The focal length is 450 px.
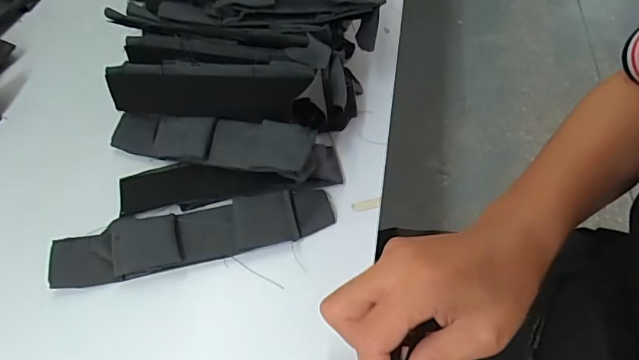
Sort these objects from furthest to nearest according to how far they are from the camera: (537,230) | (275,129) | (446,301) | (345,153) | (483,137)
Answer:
1. (483,137)
2. (345,153)
3. (275,129)
4. (537,230)
5. (446,301)

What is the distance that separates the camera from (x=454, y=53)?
1.737m

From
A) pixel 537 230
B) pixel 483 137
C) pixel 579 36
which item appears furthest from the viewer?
pixel 579 36

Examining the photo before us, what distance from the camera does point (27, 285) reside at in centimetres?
38.2

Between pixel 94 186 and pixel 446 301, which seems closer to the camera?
pixel 446 301

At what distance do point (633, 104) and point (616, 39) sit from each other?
71.21 inches

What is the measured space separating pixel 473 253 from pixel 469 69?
170.6cm

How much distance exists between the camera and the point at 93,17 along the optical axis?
536 mm

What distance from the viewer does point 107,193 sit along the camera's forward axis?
1.367 ft

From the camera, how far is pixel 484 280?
21.5cm

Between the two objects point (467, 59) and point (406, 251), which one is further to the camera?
point (467, 59)

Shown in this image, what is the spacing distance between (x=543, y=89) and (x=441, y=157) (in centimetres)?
49.8

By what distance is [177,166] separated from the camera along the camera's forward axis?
417 millimetres

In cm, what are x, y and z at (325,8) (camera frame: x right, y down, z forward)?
(0.5, -14.9, 38.9)

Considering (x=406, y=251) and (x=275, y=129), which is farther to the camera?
(x=275, y=129)

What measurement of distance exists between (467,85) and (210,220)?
1.620m

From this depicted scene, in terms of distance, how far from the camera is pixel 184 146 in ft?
1.336

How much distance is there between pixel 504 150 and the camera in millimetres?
1425

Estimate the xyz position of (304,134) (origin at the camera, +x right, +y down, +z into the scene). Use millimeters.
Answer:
(-13, -38, 379)

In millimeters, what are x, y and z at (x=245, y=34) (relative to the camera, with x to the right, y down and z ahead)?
(-64, -127, 394)

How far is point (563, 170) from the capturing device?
0.269 metres

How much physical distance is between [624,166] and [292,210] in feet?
0.815

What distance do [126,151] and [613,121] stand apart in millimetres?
408
